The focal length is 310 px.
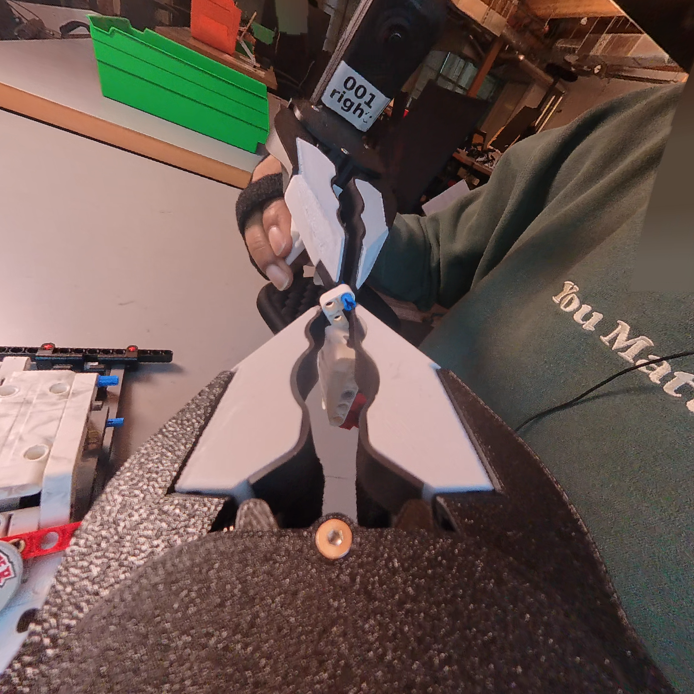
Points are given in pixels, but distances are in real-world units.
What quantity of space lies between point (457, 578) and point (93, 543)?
6.2cm

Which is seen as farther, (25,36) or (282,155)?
(25,36)

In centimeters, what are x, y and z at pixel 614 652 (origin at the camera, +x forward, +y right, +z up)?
(4.5, 3.8, -4.3)

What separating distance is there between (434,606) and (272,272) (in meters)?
0.181

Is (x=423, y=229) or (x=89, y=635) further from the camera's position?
(x=423, y=229)

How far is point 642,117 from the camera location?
0.241 meters

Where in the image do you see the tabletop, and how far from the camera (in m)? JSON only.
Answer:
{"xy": [92, 232], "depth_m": 0.333}

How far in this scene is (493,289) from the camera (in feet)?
0.917

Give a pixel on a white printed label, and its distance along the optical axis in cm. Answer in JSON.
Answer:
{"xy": [352, 96], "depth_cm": 20.8}

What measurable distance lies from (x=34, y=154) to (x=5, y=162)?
0.138ft

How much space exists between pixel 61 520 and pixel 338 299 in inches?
5.09

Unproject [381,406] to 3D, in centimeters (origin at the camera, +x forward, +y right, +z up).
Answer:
(8.4, 0.9, -1.6)

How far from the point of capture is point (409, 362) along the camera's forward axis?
0.099 m

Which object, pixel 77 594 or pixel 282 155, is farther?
pixel 282 155

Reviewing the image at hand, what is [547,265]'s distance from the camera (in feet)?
0.819

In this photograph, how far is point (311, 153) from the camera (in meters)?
0.175

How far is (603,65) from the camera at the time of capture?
4.407 metres

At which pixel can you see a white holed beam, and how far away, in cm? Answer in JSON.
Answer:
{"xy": [336, 366], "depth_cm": 14.3}

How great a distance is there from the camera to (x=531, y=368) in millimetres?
227

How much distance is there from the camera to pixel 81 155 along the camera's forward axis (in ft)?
1.426
